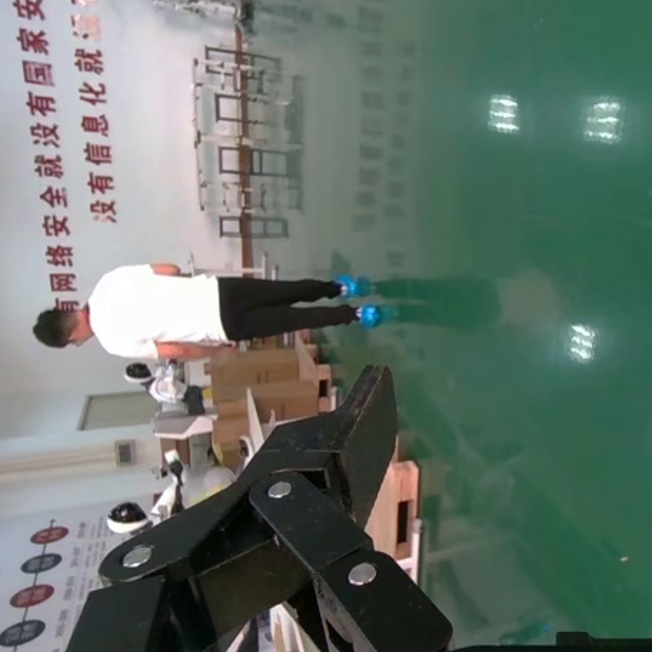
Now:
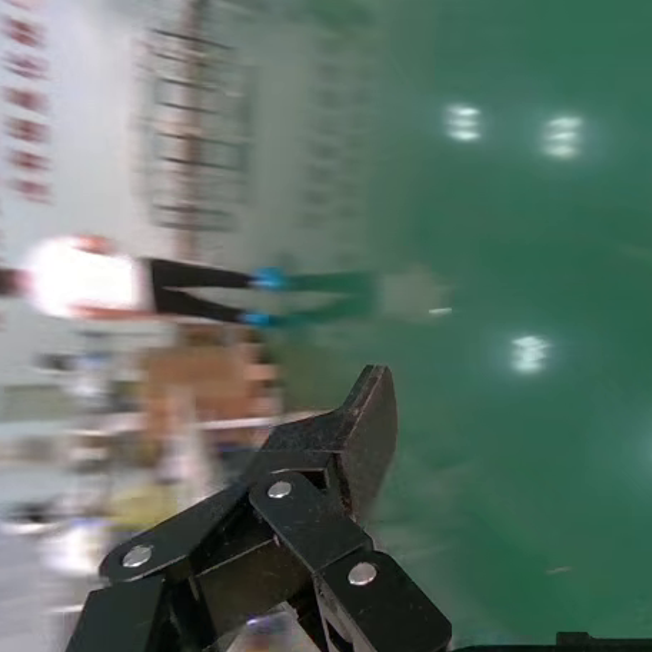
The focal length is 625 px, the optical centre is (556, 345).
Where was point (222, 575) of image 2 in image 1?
on the gripper
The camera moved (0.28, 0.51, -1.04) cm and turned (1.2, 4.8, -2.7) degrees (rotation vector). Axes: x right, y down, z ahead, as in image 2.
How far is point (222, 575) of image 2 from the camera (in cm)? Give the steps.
In image 1: it moves with the camera, so can't triangulate
Estimated depth ≈ 9.5 cm
